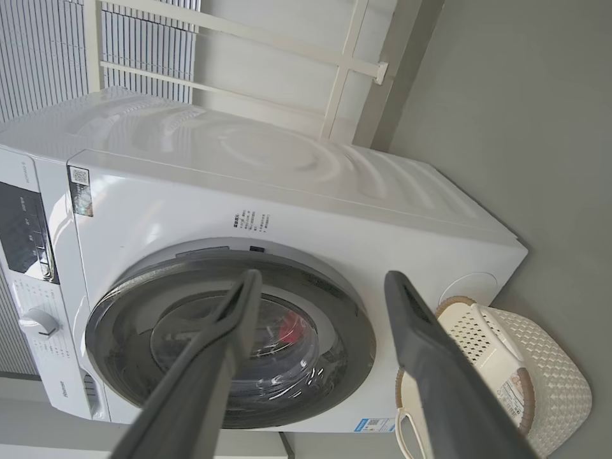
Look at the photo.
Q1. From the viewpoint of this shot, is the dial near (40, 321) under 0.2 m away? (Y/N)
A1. N

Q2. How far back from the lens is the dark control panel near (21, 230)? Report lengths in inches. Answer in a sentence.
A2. Looking through the camera, the dark control panel near (21, 230) is about 16.6 in away.

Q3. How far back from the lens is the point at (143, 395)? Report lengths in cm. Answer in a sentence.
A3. In this image, the depth of the point at (143, 395) is roughly 57.9 cm.

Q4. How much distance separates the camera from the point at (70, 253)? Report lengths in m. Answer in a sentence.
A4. From the viewpoint of this photo, the point at (70, 253) is 0.442 m away.

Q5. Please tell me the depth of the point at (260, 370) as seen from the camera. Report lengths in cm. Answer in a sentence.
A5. Measured from the camera, the point at (260, 370) is 69.8 cm away.

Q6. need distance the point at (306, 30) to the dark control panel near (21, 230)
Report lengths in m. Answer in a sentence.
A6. The estimated distance from the dark control panel near (21, 230) to the point at (306, 30) is 1.107 m.

